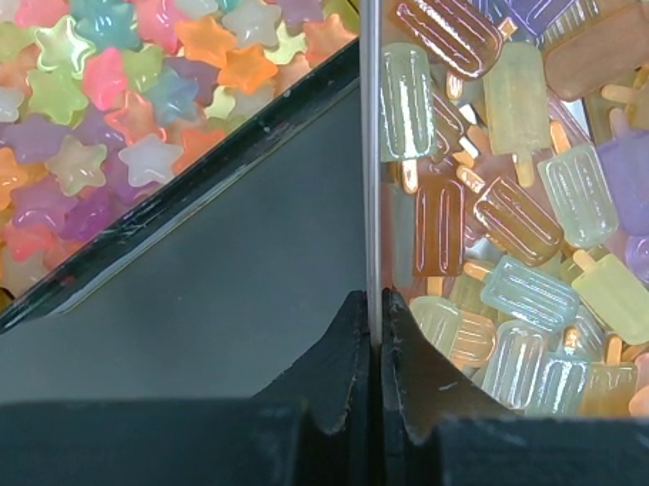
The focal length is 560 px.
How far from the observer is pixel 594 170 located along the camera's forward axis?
0.476 feet

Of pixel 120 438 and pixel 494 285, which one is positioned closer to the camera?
pixel 120 438

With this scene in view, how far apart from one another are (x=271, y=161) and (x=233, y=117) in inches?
0.88

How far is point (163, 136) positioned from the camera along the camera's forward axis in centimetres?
20.4

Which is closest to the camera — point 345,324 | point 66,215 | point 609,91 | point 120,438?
point 120,438

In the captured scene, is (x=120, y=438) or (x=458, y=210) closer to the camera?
(x=120, y=438)

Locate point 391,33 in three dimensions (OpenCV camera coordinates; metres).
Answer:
(0.017, -0.053, 0.139)

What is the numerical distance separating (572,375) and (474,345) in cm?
3.0

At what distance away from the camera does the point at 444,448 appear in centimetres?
3.2

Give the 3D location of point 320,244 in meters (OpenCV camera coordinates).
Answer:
(-0.001, 0.001, 0.219)

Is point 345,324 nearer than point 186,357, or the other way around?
point 345,324

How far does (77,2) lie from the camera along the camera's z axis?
0.204m

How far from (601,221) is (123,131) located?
16.2cm

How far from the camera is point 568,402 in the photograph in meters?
0.154

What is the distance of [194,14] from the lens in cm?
20.6

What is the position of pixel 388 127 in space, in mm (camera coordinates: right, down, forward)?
(16, -29, 140)

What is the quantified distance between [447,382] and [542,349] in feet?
0.267

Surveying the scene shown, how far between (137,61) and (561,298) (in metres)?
0.165

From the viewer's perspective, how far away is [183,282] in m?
0.219

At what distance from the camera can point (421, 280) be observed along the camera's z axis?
15.0cm

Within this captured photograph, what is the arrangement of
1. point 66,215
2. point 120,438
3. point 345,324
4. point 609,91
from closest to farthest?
1. point 120,438
2. point 345,324
3. point 609,91
4. point 66,215

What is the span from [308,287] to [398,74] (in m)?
0.103

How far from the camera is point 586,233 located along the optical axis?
0.148m
